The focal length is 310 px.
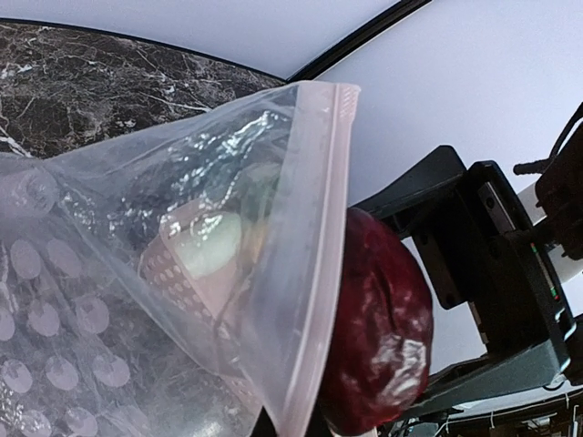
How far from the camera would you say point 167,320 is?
0.264 meters

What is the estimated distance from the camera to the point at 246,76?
59.3 centimetres

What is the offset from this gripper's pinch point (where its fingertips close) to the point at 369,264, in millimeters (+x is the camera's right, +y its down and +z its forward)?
(24, -40, 1)

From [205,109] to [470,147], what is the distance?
1.746ft

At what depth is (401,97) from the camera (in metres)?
0.648

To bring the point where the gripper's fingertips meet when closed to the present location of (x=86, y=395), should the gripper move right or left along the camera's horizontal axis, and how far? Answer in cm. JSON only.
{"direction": "left", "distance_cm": 16.5}

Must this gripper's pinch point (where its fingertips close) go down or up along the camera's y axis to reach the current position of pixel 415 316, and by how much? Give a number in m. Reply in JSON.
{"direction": "up", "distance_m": 0.024}

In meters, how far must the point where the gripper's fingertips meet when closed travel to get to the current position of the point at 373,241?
0.054

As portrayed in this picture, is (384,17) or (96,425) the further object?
(384,17)

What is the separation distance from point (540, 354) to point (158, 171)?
1.137 ft

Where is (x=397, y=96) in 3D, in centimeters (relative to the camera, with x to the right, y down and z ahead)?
(26.4, -28.7, 65.4)

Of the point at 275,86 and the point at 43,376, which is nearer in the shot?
the point at 43,376

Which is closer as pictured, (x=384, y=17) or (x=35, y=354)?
(x=35, y=354)

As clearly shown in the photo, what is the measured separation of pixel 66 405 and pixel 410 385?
0.252 meters

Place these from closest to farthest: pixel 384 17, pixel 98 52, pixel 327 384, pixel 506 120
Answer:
pixel 327 384
pixel 98 52
pixel 506 120
pixel 384 17

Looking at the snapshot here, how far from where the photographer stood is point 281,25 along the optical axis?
0.557m

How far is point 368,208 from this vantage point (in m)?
0.128

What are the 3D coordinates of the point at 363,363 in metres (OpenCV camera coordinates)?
(0.023, 0.042, 0.082)

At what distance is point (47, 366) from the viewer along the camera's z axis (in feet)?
0.593

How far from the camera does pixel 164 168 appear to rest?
0.315 m

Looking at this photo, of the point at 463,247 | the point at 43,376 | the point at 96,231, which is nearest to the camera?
the point at 463,247

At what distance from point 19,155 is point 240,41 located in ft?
1.564

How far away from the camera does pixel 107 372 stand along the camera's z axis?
0.705 feet

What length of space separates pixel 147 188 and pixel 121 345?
159mm

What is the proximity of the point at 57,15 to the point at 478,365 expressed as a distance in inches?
22.31

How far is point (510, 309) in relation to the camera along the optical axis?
0.116 meters

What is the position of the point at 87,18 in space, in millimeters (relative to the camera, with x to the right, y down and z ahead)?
(-287, -295, 328)
